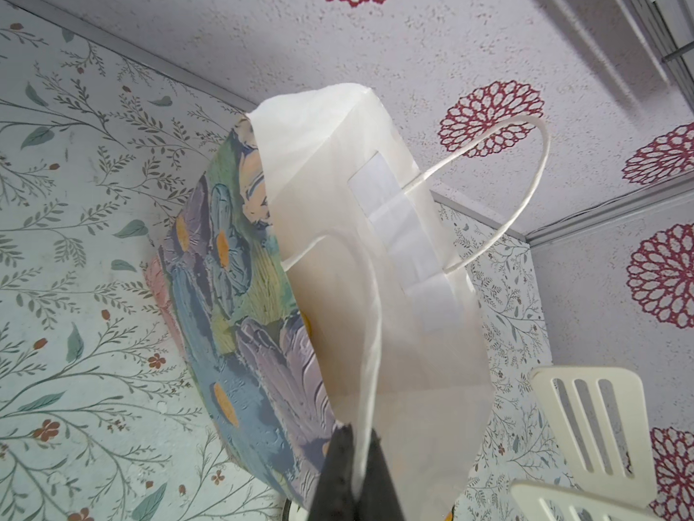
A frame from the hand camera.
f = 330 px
The camera's distance to the paper bag @ column 237, row 294 comes out to 18.3cm.
A straight line from point column 512, row 103 to the paper bag @ column 237, row 294 would be 54.5cm long.
Point column 645, row 66 lies at a distance from point column 60, row 210 of about 75.6cm.
By my estimate, point column 571, row 73 is 47.6cm from the camera.
Of point column 531, row 134 and point column 563, row 86, the one sitting further away is point column 531, row 134.
Between point column 608, row 307 and point column 531, row 134, the distance is 45.5cm.
The camera's distance to point column 645, row 66 comes out to 45.9cm.
Looking at point column 608, row 307 and point column 512, row 103, the one further back is point column 608, row 307.
